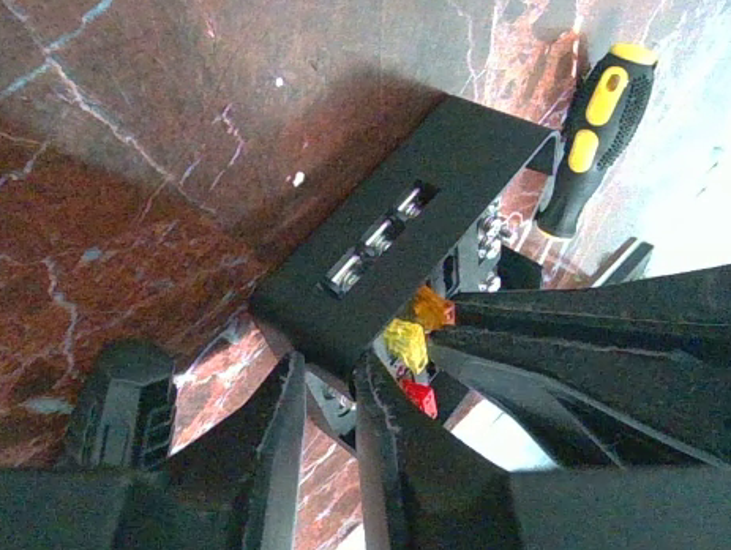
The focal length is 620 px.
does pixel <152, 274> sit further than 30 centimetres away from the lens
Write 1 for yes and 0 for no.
0
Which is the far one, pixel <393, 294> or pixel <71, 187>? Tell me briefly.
Pixel <393, 294>, by depth.
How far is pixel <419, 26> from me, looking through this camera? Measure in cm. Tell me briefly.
Roughly 15.0 centimetres from the viewpoint.
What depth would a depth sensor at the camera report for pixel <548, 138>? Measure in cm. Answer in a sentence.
I'd say 16.3 centimetres.
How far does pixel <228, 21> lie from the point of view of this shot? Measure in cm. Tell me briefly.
Approximately 10.6 centimetres.
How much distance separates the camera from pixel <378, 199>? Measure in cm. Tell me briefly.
Maybe 15.5 centimetres.
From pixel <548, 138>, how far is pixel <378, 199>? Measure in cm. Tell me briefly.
roughly 4.8 centimetres
